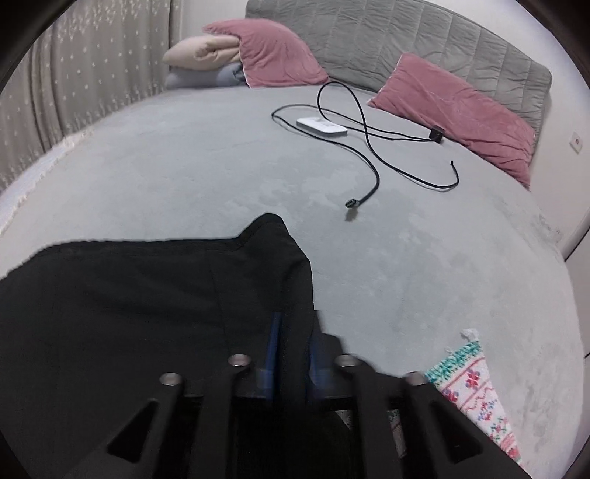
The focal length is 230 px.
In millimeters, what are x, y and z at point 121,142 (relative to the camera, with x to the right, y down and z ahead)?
(-359, -241, 321)

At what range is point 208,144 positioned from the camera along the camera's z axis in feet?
0.957

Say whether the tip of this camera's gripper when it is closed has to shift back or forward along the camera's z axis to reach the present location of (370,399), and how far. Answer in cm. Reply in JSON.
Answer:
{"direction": "back", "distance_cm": 7.1}

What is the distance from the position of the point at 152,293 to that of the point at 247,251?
0.077 metres

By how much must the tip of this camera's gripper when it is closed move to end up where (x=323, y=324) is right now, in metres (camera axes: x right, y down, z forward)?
(0.016, 0.004, 0.008)

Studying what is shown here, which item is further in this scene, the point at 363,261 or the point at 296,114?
the point at 296,114

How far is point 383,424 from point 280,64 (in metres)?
1.121

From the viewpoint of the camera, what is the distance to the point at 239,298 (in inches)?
5.59

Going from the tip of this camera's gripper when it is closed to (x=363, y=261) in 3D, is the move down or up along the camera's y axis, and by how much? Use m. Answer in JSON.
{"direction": "up", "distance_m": 0.034}

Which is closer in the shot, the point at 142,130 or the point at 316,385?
the point at 316,385

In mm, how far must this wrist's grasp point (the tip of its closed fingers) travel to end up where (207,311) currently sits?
57

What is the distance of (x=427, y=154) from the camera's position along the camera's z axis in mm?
365

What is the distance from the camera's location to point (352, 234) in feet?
0.628

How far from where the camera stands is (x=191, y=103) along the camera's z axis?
1.645 feet

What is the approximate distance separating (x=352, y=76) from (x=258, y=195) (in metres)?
1.035

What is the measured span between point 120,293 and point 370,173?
0.296 m

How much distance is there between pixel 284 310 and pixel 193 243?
0.301 feet

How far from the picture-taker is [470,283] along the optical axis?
0.556 ft

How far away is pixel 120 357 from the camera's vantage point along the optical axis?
0.331ft

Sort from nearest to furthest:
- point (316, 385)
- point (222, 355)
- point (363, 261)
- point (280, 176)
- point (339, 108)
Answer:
point (316, 385) < point (222, 355) < point (363, 261) < point (280, 176) < point (339, 108)

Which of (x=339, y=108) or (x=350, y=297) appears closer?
(x=350, y=297)

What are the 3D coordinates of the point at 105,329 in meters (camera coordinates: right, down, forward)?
(-0.130, 0.048, 0.109)

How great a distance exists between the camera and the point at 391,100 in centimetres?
58.3

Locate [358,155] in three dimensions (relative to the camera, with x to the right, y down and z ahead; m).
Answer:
(0.090, -0.151, 0.301)

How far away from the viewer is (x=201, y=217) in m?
0.188

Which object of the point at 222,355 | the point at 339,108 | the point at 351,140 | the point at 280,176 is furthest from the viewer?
the point at 339,108

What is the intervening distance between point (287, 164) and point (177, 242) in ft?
0.532
